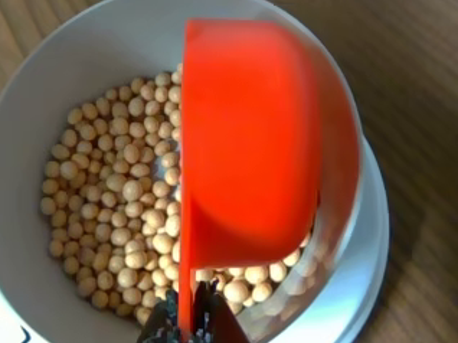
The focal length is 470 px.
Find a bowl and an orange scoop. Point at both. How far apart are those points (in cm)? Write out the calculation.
Bowl: at (118, 43), depth: about 16.7 cm
Orange scoop: at (249, 92), depth: about 9.6 cm
Gap across the image: about 4.6 cm
Depth gap = 16.7 - 9.6 = 7.1 cm
Distance = sqrt(gap across the image^2 + depth gap^2) = sqrt(4.6^2 + 7.1^2) = 8.5 cm
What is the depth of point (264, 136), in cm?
9.4
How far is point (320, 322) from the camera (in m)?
0.154
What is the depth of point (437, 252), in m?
0.184
